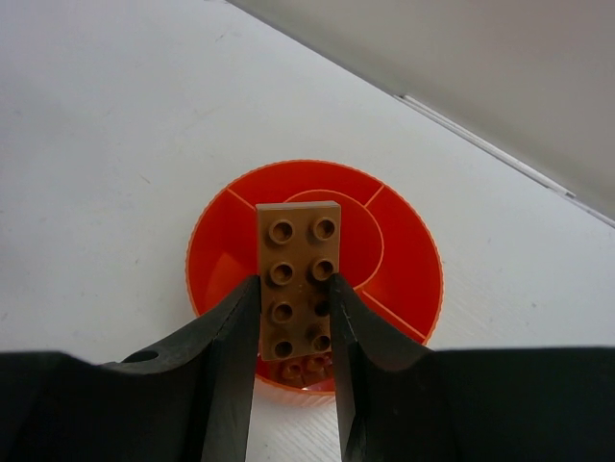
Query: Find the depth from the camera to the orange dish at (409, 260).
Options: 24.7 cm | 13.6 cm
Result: 24.7 cm
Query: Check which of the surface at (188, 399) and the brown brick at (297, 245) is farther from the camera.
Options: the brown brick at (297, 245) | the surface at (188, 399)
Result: the brown brick at (297, 245)
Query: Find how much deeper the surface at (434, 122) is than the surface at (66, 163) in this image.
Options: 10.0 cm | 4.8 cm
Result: 10.0 cm
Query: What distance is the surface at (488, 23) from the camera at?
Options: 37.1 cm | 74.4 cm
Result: 37.1 cm
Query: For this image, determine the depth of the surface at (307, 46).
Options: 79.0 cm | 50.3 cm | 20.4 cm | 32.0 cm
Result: 50.3 cm
